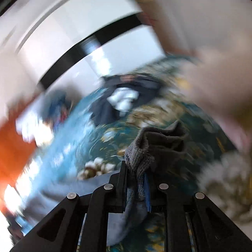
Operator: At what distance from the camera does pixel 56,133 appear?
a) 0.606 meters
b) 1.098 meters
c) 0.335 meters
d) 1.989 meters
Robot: b)
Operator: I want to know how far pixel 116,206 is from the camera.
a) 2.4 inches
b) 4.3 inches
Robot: a)
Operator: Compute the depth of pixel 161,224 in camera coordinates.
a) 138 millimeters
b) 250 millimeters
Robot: a)
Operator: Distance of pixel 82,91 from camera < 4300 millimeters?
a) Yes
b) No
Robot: a)
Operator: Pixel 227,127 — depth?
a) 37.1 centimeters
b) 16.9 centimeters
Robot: b)
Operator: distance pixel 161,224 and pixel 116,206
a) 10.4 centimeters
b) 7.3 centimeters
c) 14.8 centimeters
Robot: c)
